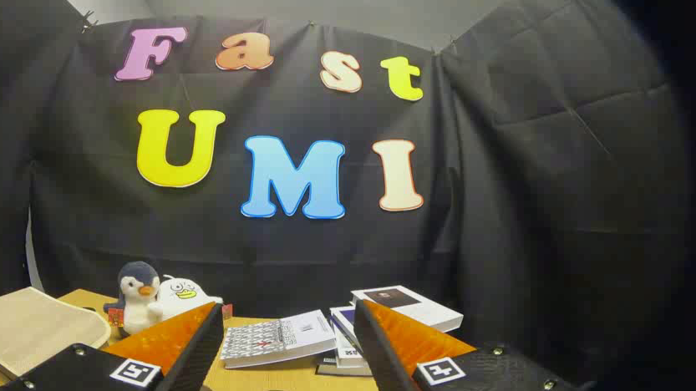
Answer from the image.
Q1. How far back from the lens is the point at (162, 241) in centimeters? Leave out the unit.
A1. 77.1

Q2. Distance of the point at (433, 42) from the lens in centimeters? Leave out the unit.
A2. 131.9

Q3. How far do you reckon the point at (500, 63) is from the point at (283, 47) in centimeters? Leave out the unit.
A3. 90.9

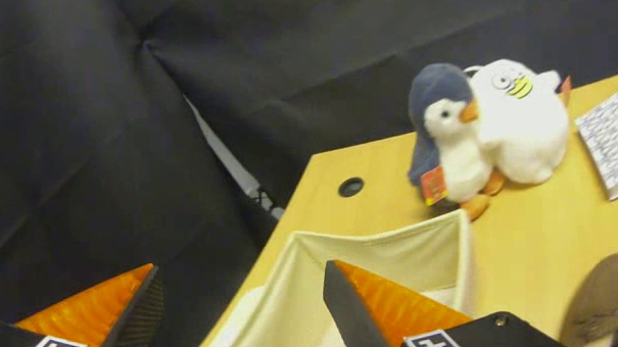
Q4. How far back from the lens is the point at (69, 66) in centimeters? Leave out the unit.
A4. 63.3

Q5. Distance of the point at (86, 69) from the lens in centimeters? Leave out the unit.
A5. 66.9

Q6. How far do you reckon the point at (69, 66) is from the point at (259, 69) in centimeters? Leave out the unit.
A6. 49.9

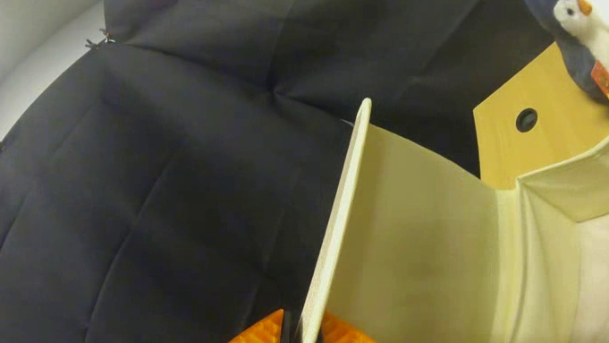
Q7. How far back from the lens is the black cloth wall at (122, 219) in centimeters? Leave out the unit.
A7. 62.2

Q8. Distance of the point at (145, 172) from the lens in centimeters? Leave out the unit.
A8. 69.6

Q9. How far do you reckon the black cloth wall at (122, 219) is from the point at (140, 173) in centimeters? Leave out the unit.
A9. 15.0

